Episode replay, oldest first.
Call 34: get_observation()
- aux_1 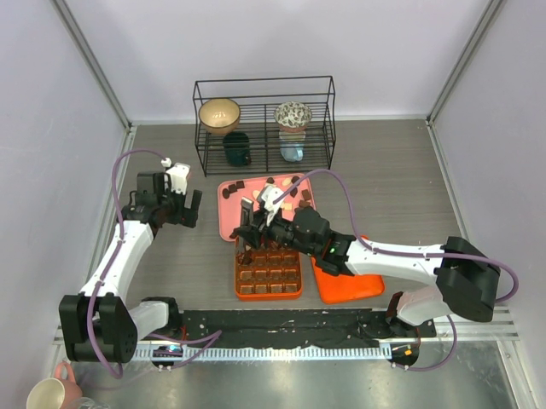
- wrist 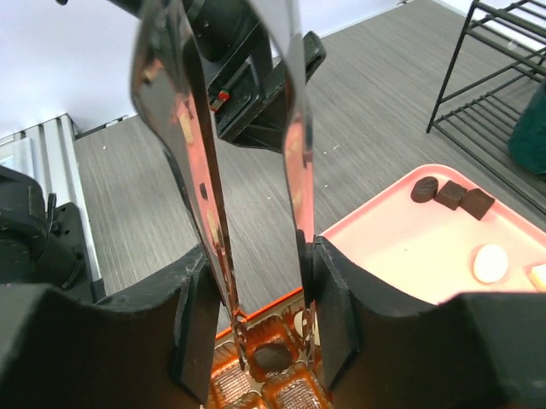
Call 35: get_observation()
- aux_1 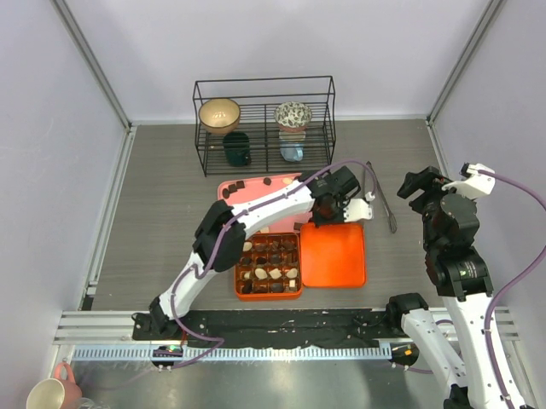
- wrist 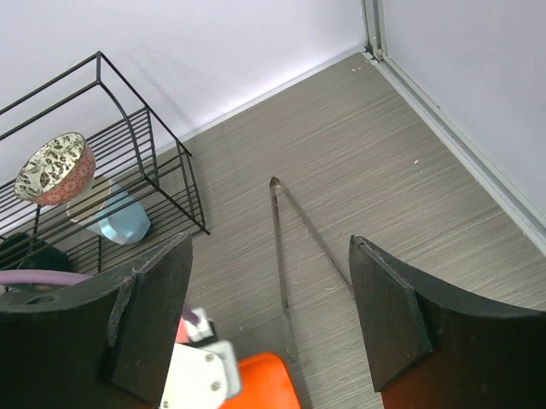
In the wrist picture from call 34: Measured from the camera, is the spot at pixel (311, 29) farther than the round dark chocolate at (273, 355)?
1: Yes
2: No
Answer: 1: Yes
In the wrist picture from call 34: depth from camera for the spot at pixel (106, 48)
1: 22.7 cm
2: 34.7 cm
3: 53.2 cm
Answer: 3: 53.2 cm
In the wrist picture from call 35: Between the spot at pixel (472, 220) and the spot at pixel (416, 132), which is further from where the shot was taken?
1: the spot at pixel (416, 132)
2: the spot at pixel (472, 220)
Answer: 1: the spot at pixel (416, 132)
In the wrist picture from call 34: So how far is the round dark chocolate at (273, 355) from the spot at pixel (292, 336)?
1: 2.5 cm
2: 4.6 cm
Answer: 1: 2.5 cm
